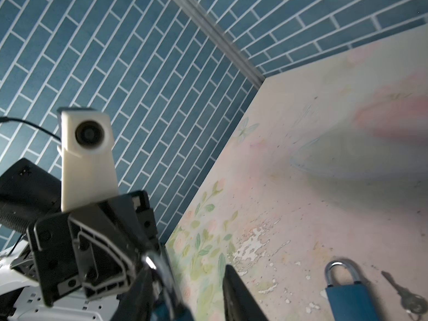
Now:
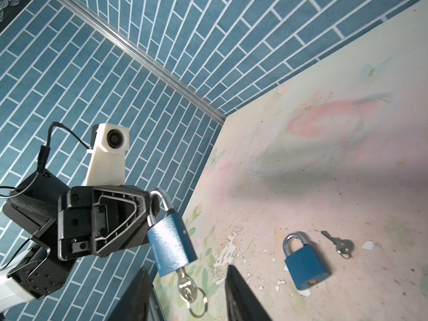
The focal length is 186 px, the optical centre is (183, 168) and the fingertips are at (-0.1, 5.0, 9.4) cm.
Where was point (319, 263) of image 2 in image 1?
[373, 311]
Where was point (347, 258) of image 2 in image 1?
[415, 320]
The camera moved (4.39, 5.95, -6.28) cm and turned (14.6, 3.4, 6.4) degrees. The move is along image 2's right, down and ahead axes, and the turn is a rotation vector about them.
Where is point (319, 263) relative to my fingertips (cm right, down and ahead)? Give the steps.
In image 1: (373, 311)
Lens distortion: small
With the camera's turn undone = (373, 311) rotated by (-14.6, -3.4, -6.4) degrees = (415, 363)
Disparity in y = 363 - 263 = 100 px
Pixels from centre = 363 - 168 = 195 px
Depth = (focal length · move down - pixels from centre · move ahead) / disparity = (186 · 5.95 - 195 · (-6.28)) / 100 = (1106.7 - (-1224.6)) / 100 = 2331.3 / 100 = 23.3 cm
Right of the camera ≈ 16.9 cm
Down from the camera ≈ 11.1 cm
Offset = (right, down, depth) - fingertips = (16.9, 11.1, 23.3) - (-0.1, 5.0, 9.4) = (17.0, 6.1, 13.9) cm
If I closed now, would that point be between the fingertips? no
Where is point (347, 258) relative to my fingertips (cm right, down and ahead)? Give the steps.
In image 1: (415, 320)
Lens distortion: small
With the camera's turn undone = (415, 320) rotated by (-14.6, -3.4, -6.4) degrees = (464, 367)
Disparity in x = 464 - 347 = 117 px
Pixels from centre = 464 - 183 = 281 px
Depth = (focal length · move right - pixels from centre · move ahead) / disparity = (186 · 4.39 - 281 · (-6.28)) / 117 = (816.54 - (-1764.68)) / 117 = 2581.22 / 117 = 22.1 cm
Right of the camera ≈ 19.4 cm
Down from the camera ≈ 9.9 cm
Offset = (right, down, depth) - fingertips = (19.4, 9.9, 22.1) - (-0.1, 5.0, 9.4) = (19.5, 4.9, 12.7) cm
If I closed now, would that point be between the fingertips? no
